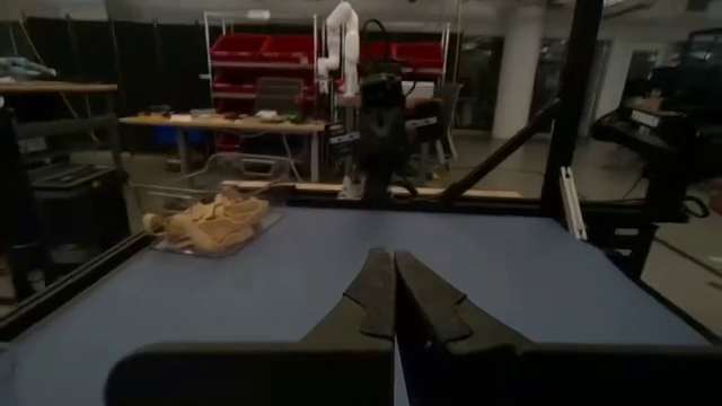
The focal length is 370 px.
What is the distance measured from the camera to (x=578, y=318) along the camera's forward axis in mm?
424

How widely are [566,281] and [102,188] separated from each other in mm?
2458

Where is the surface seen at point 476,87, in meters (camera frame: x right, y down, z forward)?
(1.398, -1.472, 4.509)

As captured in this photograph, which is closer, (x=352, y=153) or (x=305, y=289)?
(x=305, y=289)

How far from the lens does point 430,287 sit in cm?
8.0

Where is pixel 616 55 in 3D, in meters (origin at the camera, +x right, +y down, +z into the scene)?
(2.902, -1.727, 4.147)

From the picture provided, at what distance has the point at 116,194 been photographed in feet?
7.489

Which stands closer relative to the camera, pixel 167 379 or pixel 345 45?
pixel 167 379

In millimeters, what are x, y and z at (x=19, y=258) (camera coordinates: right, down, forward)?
(-1545, 236, 1624)

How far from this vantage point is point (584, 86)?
0.693m

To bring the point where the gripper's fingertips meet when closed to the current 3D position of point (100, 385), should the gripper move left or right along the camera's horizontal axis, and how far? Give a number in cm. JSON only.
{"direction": "left", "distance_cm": 23.9}

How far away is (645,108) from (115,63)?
450.9 centimetres

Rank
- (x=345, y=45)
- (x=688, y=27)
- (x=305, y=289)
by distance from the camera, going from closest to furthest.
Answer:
(x=305, y=289)
(x=345, y=45)
(x=688, y=27)

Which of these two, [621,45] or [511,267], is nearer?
[511,267]

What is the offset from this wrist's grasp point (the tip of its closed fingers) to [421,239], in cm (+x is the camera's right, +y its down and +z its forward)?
(8.9, 3.9, 52.2)

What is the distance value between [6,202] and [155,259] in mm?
1570

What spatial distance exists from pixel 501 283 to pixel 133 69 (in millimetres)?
4410

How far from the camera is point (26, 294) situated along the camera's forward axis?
1.703 meters

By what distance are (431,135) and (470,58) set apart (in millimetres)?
4359

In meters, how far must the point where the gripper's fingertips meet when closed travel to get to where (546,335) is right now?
0.362

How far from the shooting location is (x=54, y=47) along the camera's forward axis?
370.3cm

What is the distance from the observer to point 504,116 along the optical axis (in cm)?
458.1

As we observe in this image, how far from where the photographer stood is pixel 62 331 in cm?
38.2

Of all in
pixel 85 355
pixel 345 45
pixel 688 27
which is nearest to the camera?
pixel 85 355

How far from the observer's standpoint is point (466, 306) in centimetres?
7.1

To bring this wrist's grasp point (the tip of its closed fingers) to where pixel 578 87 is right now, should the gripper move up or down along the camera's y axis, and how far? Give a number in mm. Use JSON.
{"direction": "up", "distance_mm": 247}

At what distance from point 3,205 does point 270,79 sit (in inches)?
82.77
